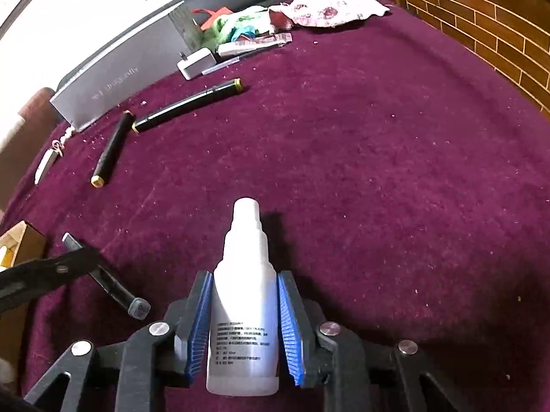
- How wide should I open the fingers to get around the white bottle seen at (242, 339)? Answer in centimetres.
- 2.6 centimetres
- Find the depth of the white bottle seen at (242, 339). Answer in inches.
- 3.5 inches
